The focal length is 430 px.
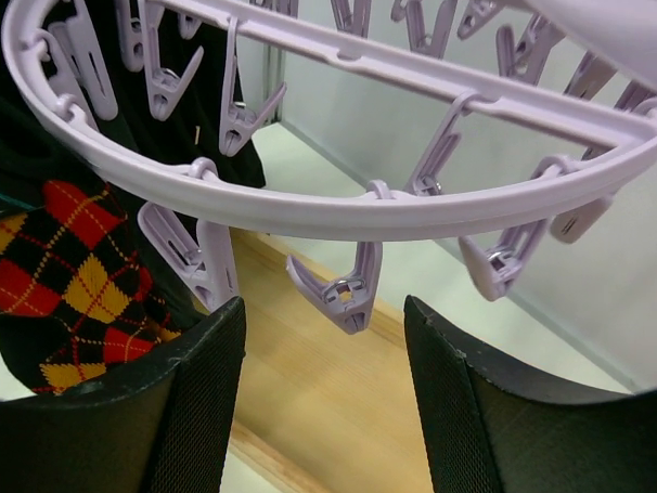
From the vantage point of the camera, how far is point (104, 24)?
28.5 cm

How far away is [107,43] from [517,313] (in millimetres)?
595

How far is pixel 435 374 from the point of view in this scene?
0.354 feet

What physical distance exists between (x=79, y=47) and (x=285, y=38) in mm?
137

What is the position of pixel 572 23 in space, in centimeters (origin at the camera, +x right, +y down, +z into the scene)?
(11.8, -10.8, 20.3)

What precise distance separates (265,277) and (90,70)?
0.374 m

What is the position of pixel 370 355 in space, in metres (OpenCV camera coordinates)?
(0.053, 0.139, 0.534)

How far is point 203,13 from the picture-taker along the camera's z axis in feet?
0.704

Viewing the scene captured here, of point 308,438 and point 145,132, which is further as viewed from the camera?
point 308,438

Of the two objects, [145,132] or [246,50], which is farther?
[246,50]

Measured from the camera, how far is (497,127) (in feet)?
1.879

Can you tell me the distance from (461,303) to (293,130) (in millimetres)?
486

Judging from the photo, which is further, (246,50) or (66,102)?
(246,50)

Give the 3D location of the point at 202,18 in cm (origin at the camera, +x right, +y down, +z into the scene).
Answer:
(-6.5, -11.7, 21.8)

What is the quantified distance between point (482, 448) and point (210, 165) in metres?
0.112

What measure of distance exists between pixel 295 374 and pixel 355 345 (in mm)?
87

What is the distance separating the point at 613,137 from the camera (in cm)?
15.7

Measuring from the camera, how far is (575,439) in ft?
0.161

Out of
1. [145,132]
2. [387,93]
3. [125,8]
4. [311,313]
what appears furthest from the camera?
[387,93]

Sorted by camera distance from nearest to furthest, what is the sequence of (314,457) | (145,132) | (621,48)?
1. (621,48)
2. (145,132)
3. (314,457)

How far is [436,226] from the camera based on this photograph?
13.7 cm

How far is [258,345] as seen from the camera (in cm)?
52.4

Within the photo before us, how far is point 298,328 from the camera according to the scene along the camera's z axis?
54.8 cm
